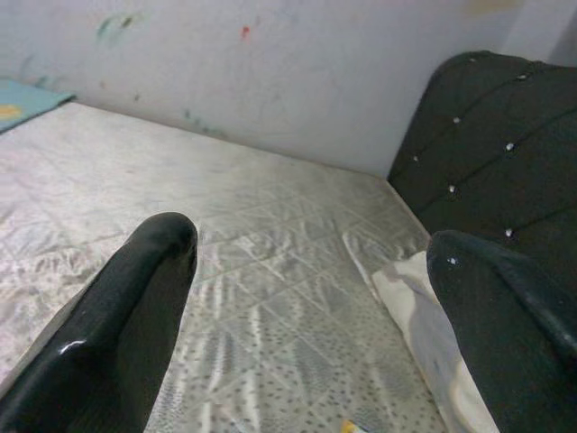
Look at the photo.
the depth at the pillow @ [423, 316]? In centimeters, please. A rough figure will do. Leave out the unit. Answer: 64
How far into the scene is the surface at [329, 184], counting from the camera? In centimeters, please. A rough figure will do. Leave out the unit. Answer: 128
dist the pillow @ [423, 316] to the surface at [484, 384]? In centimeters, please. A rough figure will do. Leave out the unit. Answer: 61
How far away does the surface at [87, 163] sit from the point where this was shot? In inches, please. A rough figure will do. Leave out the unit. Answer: 37
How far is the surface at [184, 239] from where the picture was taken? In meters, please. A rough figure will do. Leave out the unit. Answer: 0.09
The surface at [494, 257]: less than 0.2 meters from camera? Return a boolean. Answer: true
